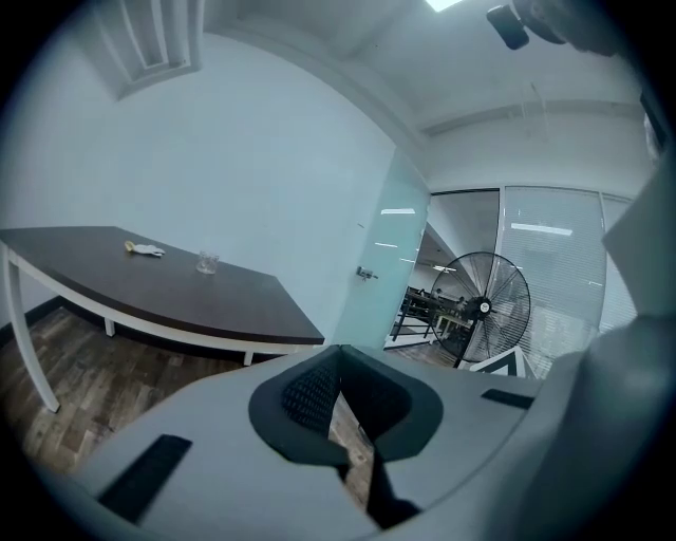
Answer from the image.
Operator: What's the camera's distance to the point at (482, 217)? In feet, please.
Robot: 5.8
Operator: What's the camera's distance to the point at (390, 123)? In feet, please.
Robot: 5.8
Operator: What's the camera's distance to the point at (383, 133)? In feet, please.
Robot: 5.0
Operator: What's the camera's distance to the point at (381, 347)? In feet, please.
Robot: 7.1
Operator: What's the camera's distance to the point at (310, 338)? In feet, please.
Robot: 1.5
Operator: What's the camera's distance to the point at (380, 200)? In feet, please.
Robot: 5.4
